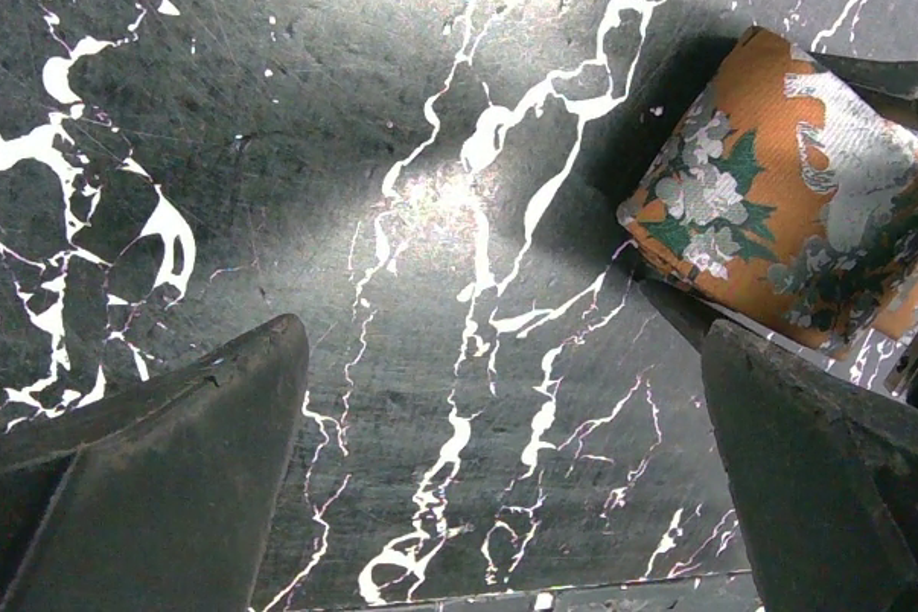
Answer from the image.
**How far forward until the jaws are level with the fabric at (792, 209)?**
39 mm

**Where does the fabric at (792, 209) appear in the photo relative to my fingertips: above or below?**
above

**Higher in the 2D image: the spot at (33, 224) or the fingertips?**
the spot at (33, 224)

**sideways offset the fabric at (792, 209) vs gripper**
77 mm right

